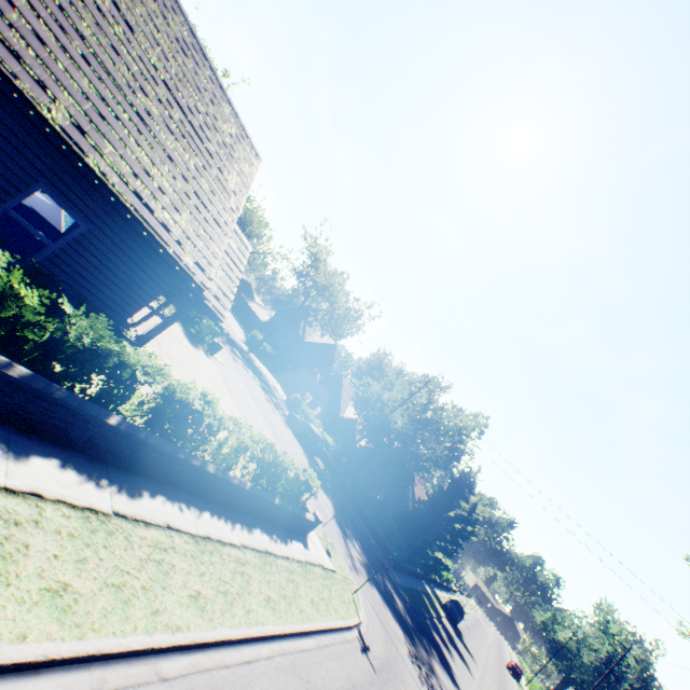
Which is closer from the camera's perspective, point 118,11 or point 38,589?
point 38,589

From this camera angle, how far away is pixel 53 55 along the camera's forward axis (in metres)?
6.12

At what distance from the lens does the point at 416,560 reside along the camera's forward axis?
2778cm

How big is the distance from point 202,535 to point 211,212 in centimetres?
829

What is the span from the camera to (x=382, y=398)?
35750 mm

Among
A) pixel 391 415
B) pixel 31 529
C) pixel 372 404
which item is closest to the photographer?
pixel 31 529

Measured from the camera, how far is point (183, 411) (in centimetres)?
785

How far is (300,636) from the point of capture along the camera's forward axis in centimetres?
866

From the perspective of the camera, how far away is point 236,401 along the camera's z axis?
1975cm

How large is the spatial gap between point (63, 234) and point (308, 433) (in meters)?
21.6

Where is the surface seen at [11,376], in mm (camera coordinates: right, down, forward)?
(-5002, 477, 5172)

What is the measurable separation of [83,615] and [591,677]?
323 feet

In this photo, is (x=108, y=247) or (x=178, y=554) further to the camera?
(x=108, y=247)

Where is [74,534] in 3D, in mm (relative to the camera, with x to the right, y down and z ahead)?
(-3978, 2787, 5082)

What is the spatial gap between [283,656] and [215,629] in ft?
7.81

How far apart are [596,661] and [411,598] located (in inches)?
3410

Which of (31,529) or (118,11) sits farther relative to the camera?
(118,11)

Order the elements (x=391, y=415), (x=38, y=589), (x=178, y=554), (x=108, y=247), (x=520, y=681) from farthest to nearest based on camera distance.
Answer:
1. (x=520, y=681)
2. (x=391, y=415)
3. (x=108, y=247)
4. (x=178, y=554)
5. (x=38, y=589)

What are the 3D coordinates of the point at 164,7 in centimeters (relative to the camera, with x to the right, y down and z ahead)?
(-475, -889, 907)

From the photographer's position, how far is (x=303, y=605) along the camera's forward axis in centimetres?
966

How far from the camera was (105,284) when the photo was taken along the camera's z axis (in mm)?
7934

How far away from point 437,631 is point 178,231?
29.9 metres

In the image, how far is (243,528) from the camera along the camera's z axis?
31.9 feet
